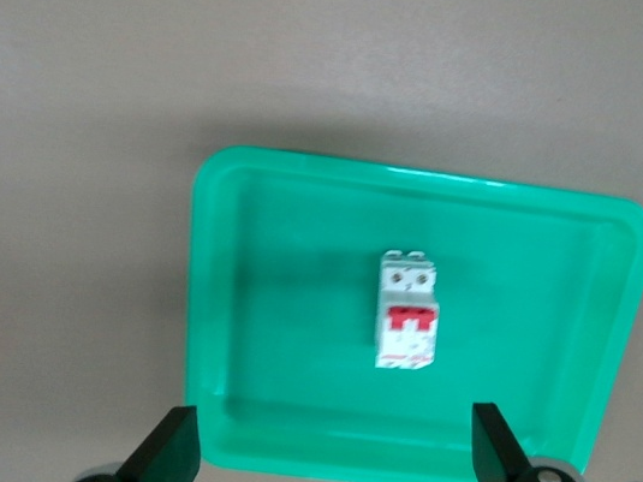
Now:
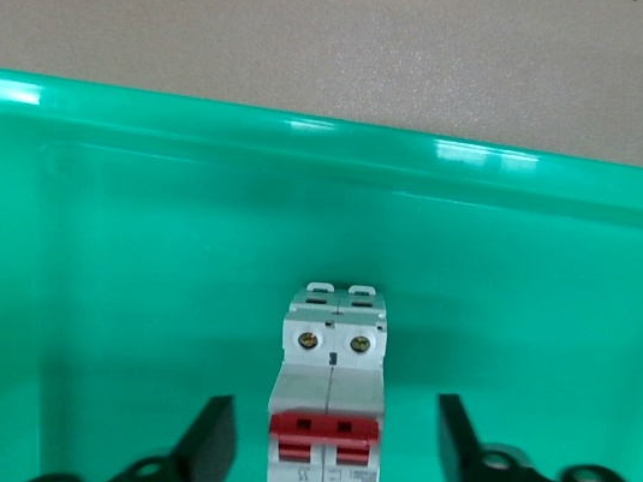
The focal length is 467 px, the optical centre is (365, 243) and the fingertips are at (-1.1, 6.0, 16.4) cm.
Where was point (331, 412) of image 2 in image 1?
[414, 307]
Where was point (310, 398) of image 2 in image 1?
[403, 302]
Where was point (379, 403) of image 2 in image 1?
[435, 303]
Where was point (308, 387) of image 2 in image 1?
[400, 298]
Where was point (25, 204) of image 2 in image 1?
[231, 210]
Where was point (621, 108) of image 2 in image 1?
[552, 155]
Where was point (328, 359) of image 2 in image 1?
[407, 286]
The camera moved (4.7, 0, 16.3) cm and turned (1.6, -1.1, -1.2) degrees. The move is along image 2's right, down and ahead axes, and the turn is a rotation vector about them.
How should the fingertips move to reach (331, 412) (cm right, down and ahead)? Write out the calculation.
Same point in image 1: (414, 307)
Lens distortion: small
With the camera's turn undone = (414, 307) rotated by (-1.6, 1.1, 1.2) degrees = (422, 322)
Shift in x = 422 - 331 = 91 px
Pixels from centre = 422 - 365 = 57 px
Depth = (focal length × move right - pixels from centre × move ahead) / shift = (467 × 4.7 - 57 × 16.3) / 91 = (2194.9 - 929.1) / 91 = 1265.8 / 91 = 13.9 cm
Right of the camera = (x - centre x) × depth / focal length = (331 - 365) × 13.9 / 467 = -1.0 cm
Down from the camera = (y - centre y) × depth / focal length = (412 - 243) × 13.9 / 467 = 5.0 cm
Offset = (right, down, depth) - fingertips = (-1.0, 5.0, 13.9) - (-1.1, 6.0, 16.4) = (0.1, -1.0, -2.5) cm
Between the fingers? maybe
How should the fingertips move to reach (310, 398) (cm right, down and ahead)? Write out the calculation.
Same point in image 1: (403, 302)
Lens distortion: small
With the camera's turn undone = (403, 302) rotated by (-1.6, 1.1, 1.2) degrees = (411, 316)
Shift in x = 411 - 310 = 101 px
Pixels from centre = 411 - 365 = 46 px
Depth = (focal length × move right - pixels from centre × move ahead) / shift = (467 × 4.7 - 46 × 16.3) / 101 = (2194.9 - 749.8) / 101 = 1445.1 / 101 = 14.3 cm
Right of the camera = (x - centre x) × depth / focal length = (310 - 365) × 14.3 / 467 = -1.7 cm
Down from the camera = (y - centre y) × depth / focal length = (398 - 243) × 14.3 / 467 = 4.7 cm
Offset = (right, down, depth) - fingertips = (-1.7, 4.7, 14.3) - (-1.1, 6.0, 16.4) = (-0.6, -1.3, -2.1) cm
Between the fingers? maybe
